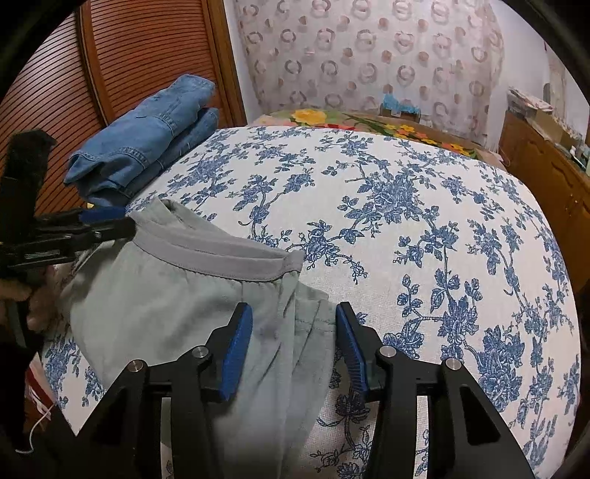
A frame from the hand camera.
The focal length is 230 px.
Please tell me whether the surface at x=231, y=119 or the surface at x=372, y=363 is farther from the camera.
(a) the surface at x=372, y=363 (b) the surface at x=231, y=119
b
whats closer to the camera the surface at x=174, y=216 or the surface at x=329, y=309
(a) the surface at x=174, y=216 (b) the surface at x=329, y=309
b
I want the one farther from the camera, the surface at x=145, y=243 or the surface at x=423, y=94.
(a) the surface at x=145, y=243 (b) the surface at x=423, y=94
b
